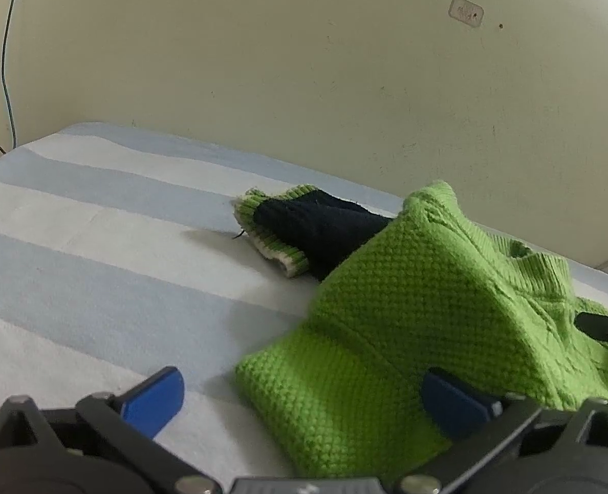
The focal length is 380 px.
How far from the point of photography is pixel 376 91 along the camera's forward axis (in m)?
0.38

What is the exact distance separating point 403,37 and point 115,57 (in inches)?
11.97

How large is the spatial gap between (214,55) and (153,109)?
0.300ft

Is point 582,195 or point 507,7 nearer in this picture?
point 507,7

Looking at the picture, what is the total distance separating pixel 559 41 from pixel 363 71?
24.3cm

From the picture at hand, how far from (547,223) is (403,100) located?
0.27 metres

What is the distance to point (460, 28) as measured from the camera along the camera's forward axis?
0.33 metres

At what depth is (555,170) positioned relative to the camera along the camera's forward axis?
40.6 cm

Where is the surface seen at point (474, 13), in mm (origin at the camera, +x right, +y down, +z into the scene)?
(178, -253, 317)

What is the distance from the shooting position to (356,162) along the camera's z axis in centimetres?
42.3

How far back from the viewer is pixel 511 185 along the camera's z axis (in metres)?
0.42

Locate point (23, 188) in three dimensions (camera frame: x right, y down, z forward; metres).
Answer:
(-0.244, -0.058, 0.263)

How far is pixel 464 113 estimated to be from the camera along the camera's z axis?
0.38m

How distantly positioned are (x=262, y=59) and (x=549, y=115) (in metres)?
0.34

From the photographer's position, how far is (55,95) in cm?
34.5

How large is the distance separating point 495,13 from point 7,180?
511mm

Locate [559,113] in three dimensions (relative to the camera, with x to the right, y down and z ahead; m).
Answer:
(0.310, -0.171, 0.366)

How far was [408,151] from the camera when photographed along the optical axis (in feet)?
1.35

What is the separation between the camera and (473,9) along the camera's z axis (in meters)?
0.32

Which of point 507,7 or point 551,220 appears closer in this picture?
point 507,7
